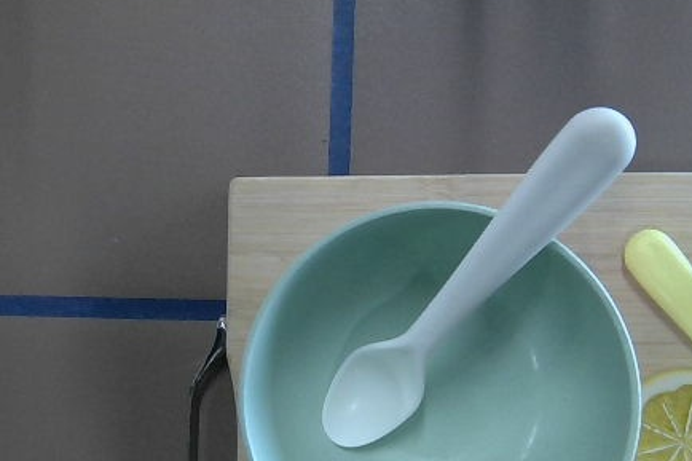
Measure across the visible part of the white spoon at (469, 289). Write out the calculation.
Physical size ≈ 15.9 cm
Endpoints: (330, 438), (627, 121)
Apparent size = √((627 − 330)² + (438 − 121)²) = 434 px
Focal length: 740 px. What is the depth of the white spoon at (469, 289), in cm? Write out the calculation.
Distance = focal length × physical size / apparent size = 740 × 15.9 / 434 = 27.1 cm
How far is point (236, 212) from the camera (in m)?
0.329
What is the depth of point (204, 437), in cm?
34.5
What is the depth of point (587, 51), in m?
0.332
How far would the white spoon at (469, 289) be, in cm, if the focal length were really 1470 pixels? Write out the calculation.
Distance = focal length × physical size / apparent size = 1470 × 15.9 / 434 = 53.9 cm
